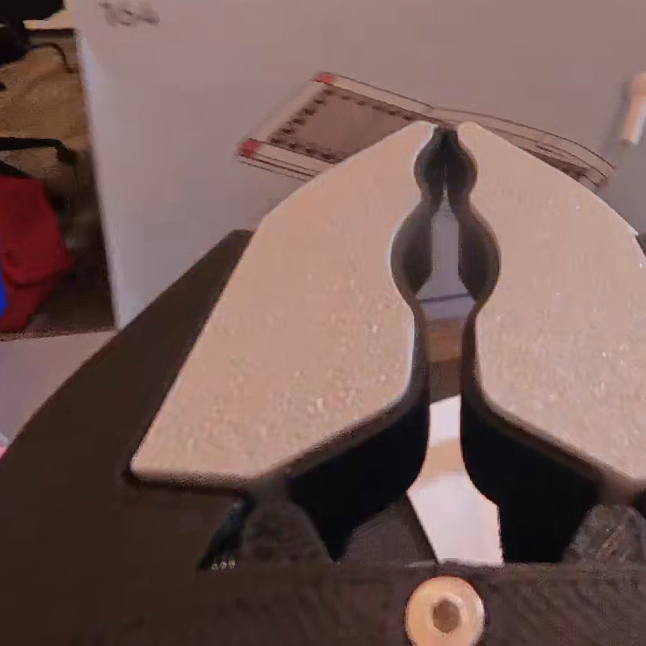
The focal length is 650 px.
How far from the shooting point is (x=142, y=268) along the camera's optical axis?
19.3 centimetres

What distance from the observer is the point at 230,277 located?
92 mm

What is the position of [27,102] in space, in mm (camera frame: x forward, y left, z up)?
(3207, 1354, 1071)

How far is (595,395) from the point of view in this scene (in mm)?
71

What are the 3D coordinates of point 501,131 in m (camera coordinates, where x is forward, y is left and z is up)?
(0.189, -0.055, 0.060)

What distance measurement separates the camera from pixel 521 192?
9.9cm

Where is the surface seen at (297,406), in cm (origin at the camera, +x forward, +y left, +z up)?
(7.6, 0.2, -0.8)

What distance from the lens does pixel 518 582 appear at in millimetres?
56

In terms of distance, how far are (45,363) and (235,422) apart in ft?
1.432

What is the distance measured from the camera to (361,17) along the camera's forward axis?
17.6cm

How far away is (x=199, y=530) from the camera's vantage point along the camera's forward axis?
0.068 m

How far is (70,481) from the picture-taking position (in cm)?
7.4

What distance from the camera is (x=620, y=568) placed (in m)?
0.056
